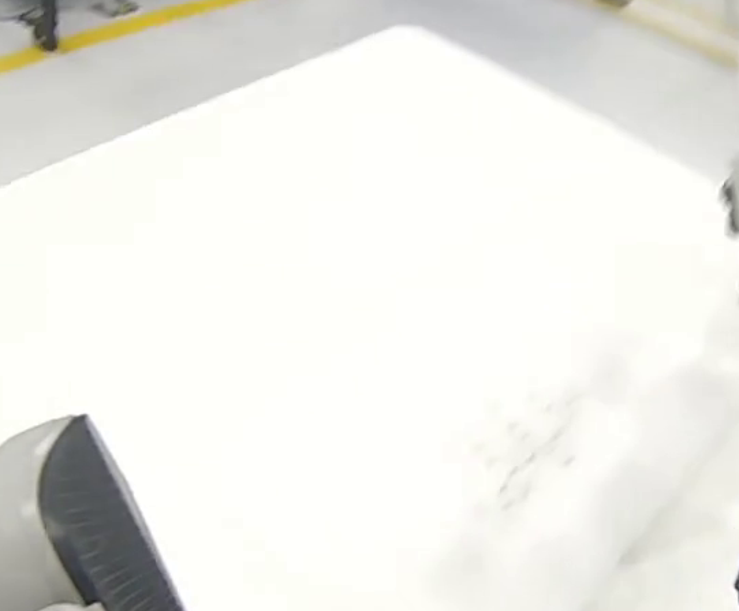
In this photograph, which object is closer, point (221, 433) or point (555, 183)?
point (221, 433)

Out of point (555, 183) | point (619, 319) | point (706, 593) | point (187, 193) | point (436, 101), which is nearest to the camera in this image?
point (706, 593)

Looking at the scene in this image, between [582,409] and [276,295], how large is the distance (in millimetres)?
212

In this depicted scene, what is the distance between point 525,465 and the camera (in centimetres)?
36.5

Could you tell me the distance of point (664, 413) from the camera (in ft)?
1.34

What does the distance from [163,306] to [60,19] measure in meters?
2.29

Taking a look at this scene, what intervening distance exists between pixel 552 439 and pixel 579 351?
85mm

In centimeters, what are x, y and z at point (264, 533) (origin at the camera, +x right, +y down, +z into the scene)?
(-5.4, 11.3, 32.1)

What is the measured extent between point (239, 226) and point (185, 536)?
24.5cm

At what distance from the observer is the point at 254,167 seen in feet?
1.81

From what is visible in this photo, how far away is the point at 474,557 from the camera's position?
1.049 ft

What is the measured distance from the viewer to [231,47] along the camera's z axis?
237.0 centimetres

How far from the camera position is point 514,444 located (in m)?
0.38

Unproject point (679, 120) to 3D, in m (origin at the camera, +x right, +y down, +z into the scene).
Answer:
(1.153, -0.694, 2.465)

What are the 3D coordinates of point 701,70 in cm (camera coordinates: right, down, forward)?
(142.1, -101.6, 285.3)

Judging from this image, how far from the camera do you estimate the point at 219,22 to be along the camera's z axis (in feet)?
8.13

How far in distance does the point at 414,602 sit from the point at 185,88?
6.793ft

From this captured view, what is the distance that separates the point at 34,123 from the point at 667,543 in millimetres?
2006

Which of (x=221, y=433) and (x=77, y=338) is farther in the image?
(x=77, y=338)

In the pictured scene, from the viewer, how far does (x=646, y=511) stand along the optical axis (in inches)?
13.77

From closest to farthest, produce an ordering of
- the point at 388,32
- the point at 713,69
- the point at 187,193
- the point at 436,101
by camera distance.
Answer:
the point at 187,193, the point at 436,101, the point at 388,32, the point at 713,69

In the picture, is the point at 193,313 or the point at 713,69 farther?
the point at 713,69

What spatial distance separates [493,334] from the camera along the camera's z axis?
444 mm
